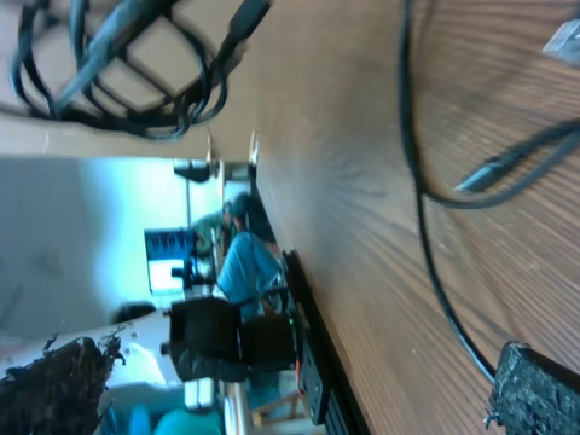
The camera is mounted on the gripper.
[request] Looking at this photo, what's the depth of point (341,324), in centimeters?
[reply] About 41 cm.
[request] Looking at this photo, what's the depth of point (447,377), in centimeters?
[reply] About 23 cm.
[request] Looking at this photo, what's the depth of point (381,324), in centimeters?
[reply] About 32 cm.
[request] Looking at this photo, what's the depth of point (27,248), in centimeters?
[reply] About 335 cm.
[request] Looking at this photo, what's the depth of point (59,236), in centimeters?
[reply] About 337 cm.
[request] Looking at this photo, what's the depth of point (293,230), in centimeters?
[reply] About 60 cm.
